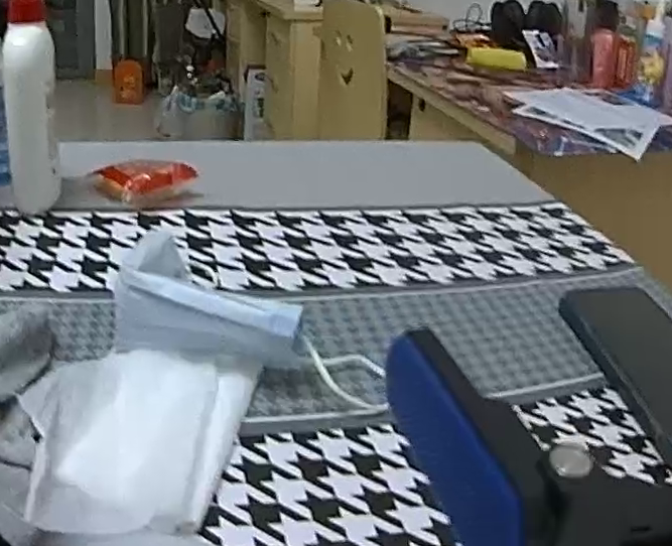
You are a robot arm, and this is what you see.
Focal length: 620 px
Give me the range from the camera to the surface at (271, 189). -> 52cm
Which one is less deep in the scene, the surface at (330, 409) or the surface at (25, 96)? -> The surface at (330, 409)
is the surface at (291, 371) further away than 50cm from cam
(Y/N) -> N
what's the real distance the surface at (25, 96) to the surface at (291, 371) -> 27cm
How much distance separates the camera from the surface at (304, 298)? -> 38cm
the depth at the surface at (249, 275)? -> 40cm
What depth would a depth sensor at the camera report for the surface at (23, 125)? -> 39cm
